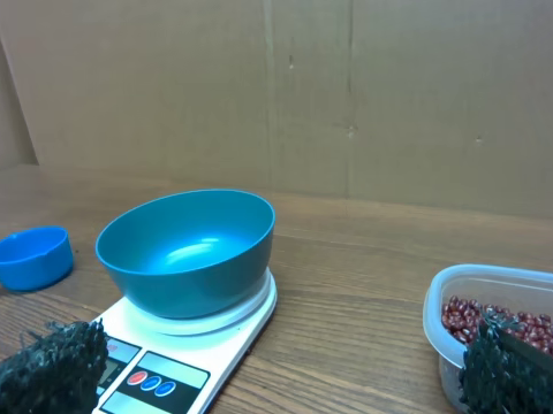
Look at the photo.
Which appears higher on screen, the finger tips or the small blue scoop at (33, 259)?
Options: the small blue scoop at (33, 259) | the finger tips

the small blue scoop at (33, 259)

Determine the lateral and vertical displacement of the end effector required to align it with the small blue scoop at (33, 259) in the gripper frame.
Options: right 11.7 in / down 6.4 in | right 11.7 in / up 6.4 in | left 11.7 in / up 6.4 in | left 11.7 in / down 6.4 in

left 11.7 in / down 6.4 in

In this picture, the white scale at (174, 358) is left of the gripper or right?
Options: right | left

left

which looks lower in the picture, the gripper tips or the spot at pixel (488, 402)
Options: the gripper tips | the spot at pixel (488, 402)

the spot at pixel (488, 402)

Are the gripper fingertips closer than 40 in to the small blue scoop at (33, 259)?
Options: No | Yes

Yes

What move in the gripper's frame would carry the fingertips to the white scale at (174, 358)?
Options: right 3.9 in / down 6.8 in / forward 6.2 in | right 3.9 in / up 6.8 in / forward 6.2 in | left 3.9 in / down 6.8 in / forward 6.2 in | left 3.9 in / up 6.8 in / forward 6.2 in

left 3.9 in / down 6.8 in / forward 6.2 in

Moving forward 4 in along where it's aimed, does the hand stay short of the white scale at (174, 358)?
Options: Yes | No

Yes

